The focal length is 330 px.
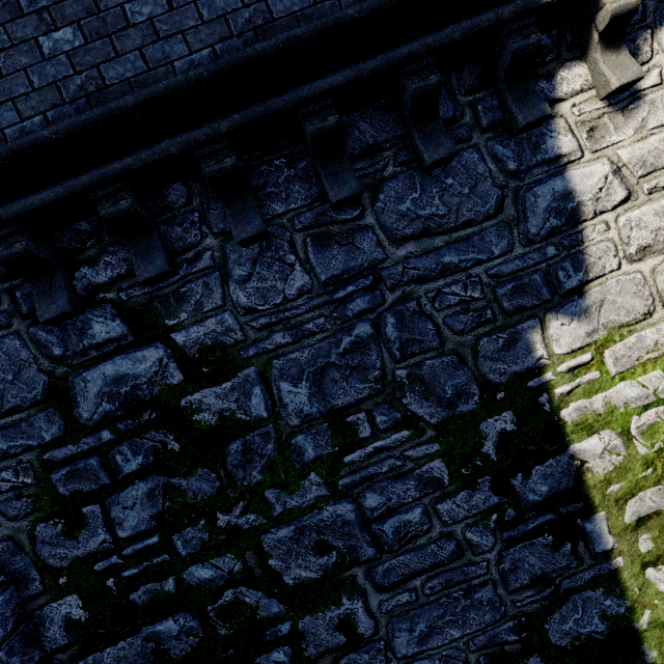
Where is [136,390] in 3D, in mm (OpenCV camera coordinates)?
(-2006, 601, 3406)

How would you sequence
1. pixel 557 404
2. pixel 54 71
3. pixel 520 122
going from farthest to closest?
pixel 557 404, pixel 520 122, pixel 54 71

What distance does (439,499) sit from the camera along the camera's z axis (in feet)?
11.8

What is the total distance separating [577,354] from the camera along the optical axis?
3.58 m

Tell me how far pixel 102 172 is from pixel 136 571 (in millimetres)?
3954

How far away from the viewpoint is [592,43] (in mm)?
3287

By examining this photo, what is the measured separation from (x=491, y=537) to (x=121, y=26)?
6001 millimetres

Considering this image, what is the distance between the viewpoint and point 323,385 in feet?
11.4

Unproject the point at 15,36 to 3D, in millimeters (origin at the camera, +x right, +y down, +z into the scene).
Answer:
(-2596, -2417, 2719)

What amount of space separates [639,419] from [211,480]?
15.4 ft

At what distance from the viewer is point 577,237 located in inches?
138

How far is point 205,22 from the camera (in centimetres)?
278

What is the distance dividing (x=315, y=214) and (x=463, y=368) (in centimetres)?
224

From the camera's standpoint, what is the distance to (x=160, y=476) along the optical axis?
3465 millimetres

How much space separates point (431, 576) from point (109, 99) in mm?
5560

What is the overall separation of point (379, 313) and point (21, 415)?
379 centimetres

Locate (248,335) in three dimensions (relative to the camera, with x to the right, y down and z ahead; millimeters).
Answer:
(-862, 37, 3426)

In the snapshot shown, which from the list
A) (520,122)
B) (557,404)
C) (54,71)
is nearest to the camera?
(54,71)

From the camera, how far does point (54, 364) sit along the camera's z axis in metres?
3.36

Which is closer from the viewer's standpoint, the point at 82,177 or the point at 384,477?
the point at 82,177

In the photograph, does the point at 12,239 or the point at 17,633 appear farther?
the point at 17,633

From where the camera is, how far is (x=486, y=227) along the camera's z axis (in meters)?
3.47

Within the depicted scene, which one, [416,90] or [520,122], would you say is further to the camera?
[520,122]
